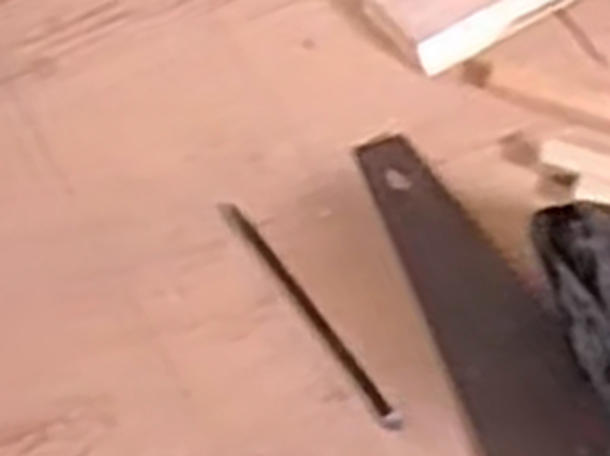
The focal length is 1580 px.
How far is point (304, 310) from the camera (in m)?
0.943
